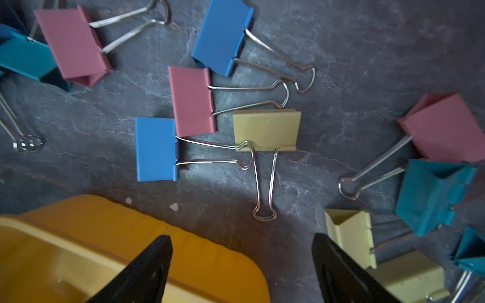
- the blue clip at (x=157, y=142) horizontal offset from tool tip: Left 7.3 centimeters
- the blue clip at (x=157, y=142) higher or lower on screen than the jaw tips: Higher
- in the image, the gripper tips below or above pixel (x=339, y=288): Above
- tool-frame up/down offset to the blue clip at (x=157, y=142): Up 2.7 centimeters
